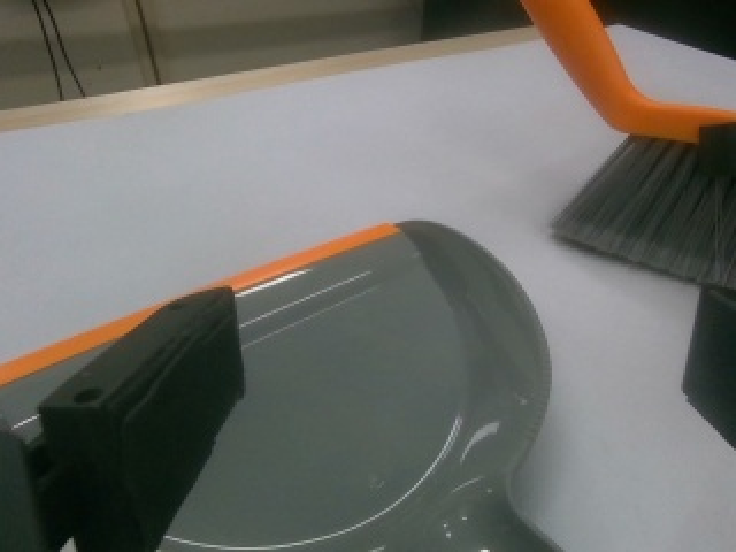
1. Find the pan and give the pixel. If something is missing from the image, reply null.
(x=376, y=380)
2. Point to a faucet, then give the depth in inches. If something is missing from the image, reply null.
null
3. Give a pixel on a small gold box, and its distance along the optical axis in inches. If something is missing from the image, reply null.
null
4. Q: distance between the surface at (x=102, y=104) and the surface at (x=633, y=185)? No need to be exact. Answer in a sentence.
The surface at (x=102, y=104) and the surface at (x=633, y=185) sit about 16 inches from each other.
